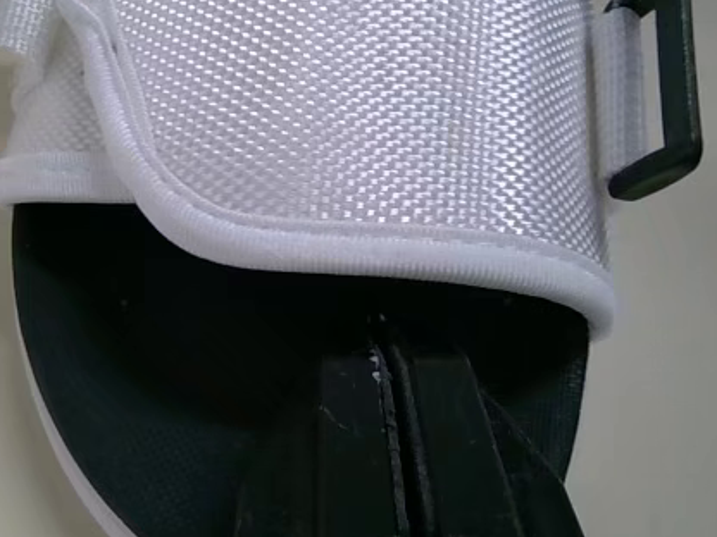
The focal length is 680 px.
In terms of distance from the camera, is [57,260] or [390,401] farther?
[57,260]

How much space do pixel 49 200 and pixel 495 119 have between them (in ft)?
0.212

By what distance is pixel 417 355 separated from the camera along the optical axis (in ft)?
0.247

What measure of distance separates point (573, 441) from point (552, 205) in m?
0.037

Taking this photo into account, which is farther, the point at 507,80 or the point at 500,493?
the point at 507,80

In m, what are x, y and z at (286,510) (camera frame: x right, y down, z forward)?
(-0.006, 0.022, 0.060)

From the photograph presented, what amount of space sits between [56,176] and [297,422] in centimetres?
5.4

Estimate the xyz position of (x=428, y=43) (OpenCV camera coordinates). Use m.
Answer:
(0.009, -0.031, 0.094)

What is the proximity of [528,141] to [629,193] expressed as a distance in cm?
2.3

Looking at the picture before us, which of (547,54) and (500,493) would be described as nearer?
(500,493)

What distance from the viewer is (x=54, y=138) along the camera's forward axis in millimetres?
97

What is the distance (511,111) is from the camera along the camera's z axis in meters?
0.094

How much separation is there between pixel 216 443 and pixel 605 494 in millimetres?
63

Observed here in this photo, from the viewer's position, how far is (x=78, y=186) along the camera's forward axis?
94 mm

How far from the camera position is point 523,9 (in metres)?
0.100

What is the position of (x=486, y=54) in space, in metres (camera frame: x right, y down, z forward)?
(0.018, -0.030, 0.096)

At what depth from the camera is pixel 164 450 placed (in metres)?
0.095

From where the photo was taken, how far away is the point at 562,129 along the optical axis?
100 millimetres

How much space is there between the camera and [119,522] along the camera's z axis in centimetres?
9.1

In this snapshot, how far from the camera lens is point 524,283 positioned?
8.6 centimetres
